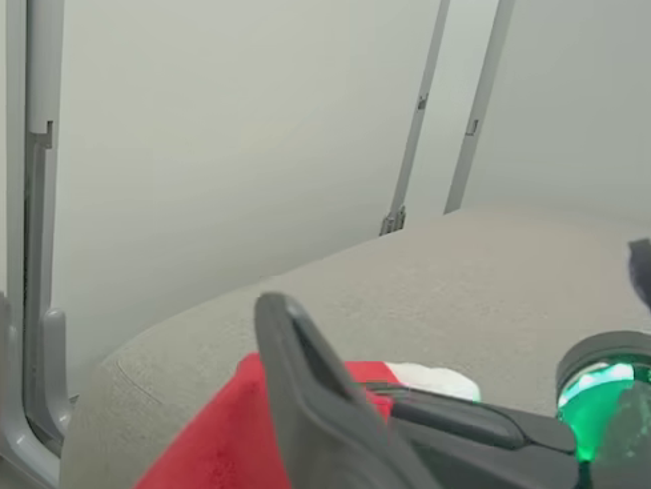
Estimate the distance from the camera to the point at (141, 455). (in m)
0.51 meters.
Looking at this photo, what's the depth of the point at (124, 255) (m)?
0.91 meters.
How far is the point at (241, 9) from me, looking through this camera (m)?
0.97 meters.
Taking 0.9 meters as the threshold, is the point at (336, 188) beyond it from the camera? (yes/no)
Yes.
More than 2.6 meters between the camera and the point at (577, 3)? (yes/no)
No.
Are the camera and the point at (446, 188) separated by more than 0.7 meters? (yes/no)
Yes.
